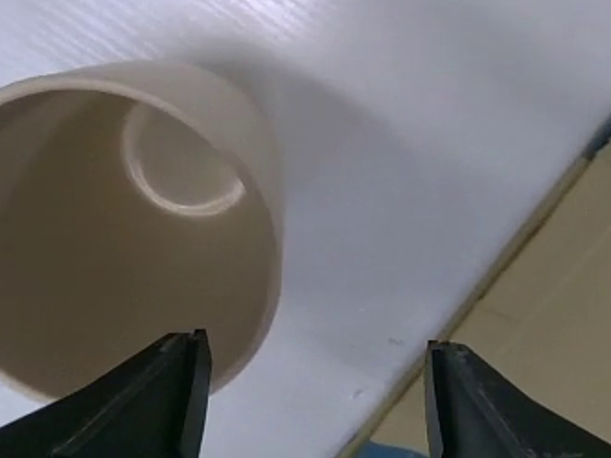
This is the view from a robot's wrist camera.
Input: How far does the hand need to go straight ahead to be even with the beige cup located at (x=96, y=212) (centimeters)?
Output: 7.4 cm
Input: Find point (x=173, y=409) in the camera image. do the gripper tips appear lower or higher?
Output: higher
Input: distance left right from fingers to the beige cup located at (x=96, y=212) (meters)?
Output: left: 0.070 m
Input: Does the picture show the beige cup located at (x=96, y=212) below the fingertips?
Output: no
